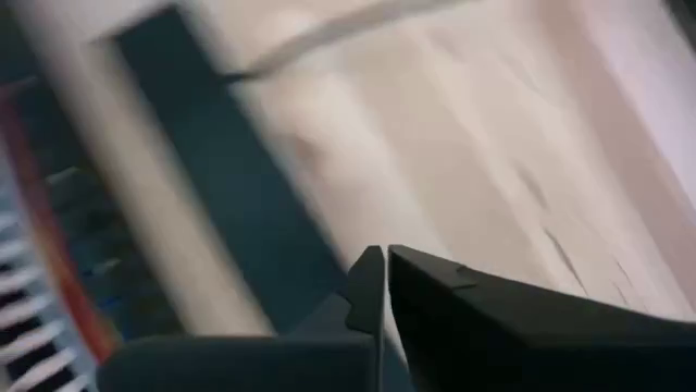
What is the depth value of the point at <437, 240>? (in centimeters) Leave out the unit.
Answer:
19.0
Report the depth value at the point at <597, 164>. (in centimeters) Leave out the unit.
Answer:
19.3
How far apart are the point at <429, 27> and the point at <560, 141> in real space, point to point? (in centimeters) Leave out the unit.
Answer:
9.5
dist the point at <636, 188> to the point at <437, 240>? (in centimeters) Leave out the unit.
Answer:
11.5
